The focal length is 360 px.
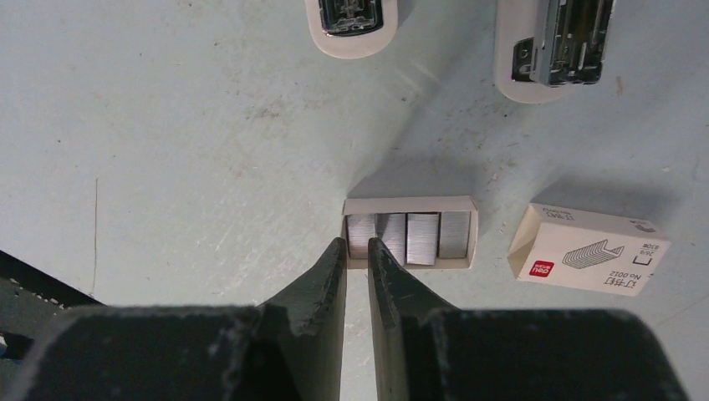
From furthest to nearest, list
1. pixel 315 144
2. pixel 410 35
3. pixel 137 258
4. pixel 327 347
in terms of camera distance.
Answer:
pixel 137 258, pixel 315 144, pixel 410 35, pixel 327 347

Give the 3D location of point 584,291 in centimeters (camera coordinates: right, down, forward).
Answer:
(11.3, 4.5, 17.7)

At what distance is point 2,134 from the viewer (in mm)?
151

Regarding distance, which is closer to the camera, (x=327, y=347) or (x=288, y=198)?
(x=327, y=347)

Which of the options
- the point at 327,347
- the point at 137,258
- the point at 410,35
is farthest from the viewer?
the point at 137,258

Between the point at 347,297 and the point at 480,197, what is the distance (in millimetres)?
84

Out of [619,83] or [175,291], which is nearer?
[619,83]

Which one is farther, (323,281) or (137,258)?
(137,258)

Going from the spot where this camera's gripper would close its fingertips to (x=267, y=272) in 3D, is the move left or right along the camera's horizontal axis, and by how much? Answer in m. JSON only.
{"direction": "left", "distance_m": 0.045}

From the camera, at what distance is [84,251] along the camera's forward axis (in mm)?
180

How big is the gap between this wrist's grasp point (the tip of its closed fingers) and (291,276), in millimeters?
50

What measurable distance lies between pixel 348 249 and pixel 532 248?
0.249ft

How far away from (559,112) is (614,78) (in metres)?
0.021

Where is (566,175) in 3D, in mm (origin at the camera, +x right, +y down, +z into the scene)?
(87, -11, 149)

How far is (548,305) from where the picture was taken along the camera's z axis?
183 mm

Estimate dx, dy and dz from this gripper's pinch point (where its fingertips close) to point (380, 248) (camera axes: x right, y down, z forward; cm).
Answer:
(0.9, -0.1, -2.4)

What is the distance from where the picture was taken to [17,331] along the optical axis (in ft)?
0.684

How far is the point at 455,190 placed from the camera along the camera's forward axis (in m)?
0.154

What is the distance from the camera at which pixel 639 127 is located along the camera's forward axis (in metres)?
0.138

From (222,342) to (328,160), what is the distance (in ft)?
0.398

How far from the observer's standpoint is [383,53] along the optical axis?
130mm

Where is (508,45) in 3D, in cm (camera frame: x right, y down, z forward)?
(5.2, -5.4, 12.4)

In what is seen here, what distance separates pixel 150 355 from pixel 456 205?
131mm

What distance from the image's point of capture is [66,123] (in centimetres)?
14.8

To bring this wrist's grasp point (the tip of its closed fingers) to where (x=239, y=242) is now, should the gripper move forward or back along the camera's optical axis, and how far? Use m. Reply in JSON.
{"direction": "forward", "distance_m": 0.023}

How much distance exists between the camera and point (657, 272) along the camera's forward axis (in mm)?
170

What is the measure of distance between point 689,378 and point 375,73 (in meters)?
0.245
